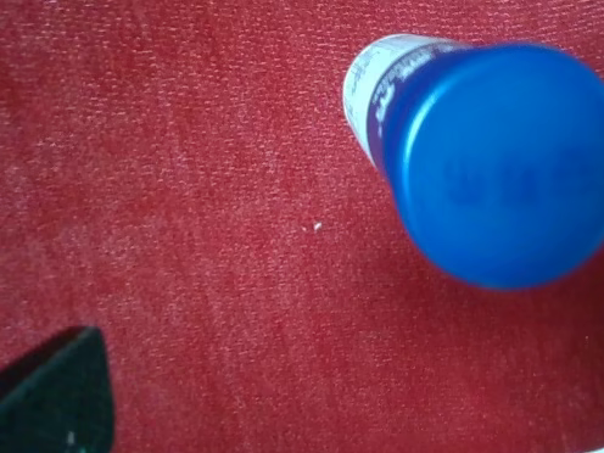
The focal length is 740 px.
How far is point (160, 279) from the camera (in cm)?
32.3
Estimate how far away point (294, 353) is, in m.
0.338
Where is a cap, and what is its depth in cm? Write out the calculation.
Pixel: (507, 160)
Endpoints: (461, 49), (560, 275)
Size in the image = √((560 − 461)² + (275 − 49)²) = 247 px
Actual size ≈ 5.1 cm
Distance from the camera = focal length × actual size / size in the image = 740 × 5.1 / 247 = 15.3 cm
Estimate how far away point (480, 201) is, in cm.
14.8
